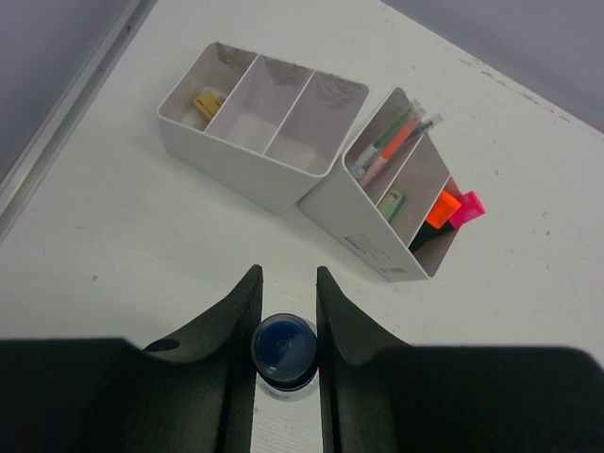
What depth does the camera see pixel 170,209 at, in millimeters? 362 mm
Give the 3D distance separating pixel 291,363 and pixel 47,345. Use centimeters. 7.3 cm
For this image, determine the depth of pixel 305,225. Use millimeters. 398 mm
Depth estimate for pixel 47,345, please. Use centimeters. 4.1 cm
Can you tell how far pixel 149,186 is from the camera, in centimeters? 36.1 cm
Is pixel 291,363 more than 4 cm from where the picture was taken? yes
